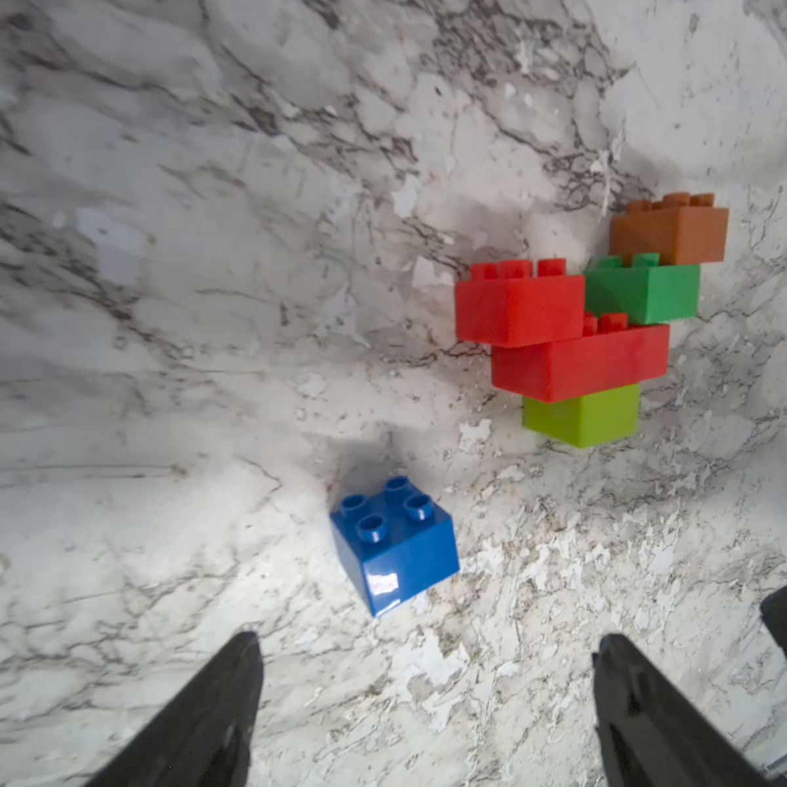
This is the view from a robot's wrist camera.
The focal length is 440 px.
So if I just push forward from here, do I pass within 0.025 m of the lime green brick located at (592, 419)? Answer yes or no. No.
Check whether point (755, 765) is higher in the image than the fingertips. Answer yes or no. No.
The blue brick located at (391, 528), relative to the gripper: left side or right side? Left.
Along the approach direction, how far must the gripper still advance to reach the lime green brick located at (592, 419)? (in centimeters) Approximately 7.7 cm.
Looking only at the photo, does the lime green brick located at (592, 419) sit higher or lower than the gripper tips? Higher.
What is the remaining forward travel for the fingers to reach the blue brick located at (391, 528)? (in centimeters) Approximately 4.3 cm.
